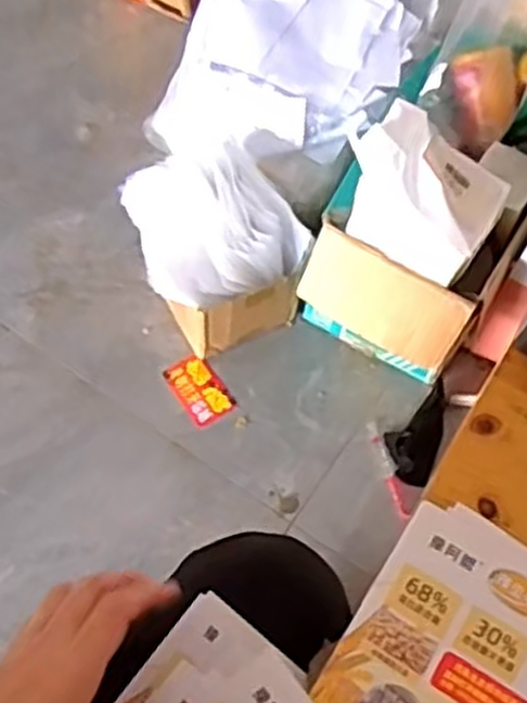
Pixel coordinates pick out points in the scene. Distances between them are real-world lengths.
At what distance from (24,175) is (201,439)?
45.9cm

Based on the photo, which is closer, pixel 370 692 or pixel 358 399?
pixel 370 692

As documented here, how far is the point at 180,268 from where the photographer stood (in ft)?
3.01

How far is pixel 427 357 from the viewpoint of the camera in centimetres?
88.6

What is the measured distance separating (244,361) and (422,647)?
639 mm

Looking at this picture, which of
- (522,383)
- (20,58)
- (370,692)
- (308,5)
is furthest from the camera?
(20,58)

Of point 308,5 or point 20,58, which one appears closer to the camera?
point 308,5

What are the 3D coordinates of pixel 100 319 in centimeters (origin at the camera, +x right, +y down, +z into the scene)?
(-21.2, -4.0, 106.6)

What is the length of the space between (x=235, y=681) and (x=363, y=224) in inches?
21.89

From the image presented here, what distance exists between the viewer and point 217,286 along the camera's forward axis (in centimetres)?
92.4

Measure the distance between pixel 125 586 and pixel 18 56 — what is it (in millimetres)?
1051

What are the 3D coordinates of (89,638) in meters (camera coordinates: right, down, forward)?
(-0.080, 0.132, 0.373)

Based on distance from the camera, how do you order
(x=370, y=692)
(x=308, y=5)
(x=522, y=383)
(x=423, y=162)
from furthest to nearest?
(x=308, y=5) > (x=423, y=162) > (x=522, y=383) > (x=370, y=692)

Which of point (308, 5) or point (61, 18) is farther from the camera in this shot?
point (61, 18)

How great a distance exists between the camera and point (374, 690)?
42.2 cm

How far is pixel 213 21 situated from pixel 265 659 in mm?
799

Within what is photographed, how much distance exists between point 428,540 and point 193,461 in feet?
1.85

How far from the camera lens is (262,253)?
0.93 meters

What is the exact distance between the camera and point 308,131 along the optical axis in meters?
0.98

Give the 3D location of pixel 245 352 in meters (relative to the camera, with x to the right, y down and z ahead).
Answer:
(-0.024, 0.002, 1.052)

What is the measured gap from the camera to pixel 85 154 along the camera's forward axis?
1.17 metres

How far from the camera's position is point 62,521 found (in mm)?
964

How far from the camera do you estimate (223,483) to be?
3.231ft
